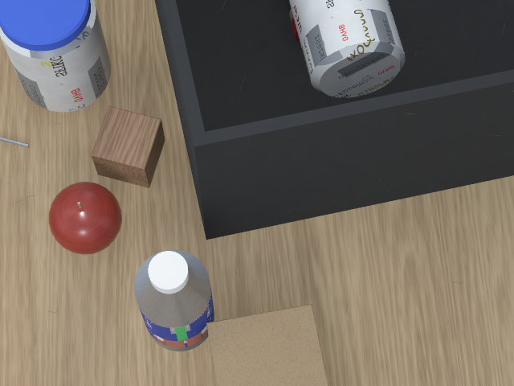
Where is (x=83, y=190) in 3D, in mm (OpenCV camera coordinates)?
(-148, -2, 984)

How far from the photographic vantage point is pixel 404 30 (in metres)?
1.097

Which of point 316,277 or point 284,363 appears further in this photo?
point 316,277

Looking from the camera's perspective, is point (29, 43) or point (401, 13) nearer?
point (29, 43)

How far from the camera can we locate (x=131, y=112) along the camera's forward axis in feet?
3.334

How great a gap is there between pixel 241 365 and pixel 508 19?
43.1cm

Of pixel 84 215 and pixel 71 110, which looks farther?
pixel 71 110

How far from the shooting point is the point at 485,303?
1009 mm

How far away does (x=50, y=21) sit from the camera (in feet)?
3.116

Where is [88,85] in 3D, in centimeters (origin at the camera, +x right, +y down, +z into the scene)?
(-15.1, -9.7, 103.4)

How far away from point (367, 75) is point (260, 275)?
20.2 cm

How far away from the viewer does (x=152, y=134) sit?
3.311ft

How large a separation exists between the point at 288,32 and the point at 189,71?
27.4cm

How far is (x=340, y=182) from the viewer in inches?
37.94

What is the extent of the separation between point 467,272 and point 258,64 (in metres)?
0.274

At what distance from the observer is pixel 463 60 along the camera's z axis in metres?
1.086

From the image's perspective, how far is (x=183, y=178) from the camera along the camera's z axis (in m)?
1.048

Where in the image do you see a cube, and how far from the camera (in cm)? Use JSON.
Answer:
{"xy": [128, 146], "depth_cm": 100.5}
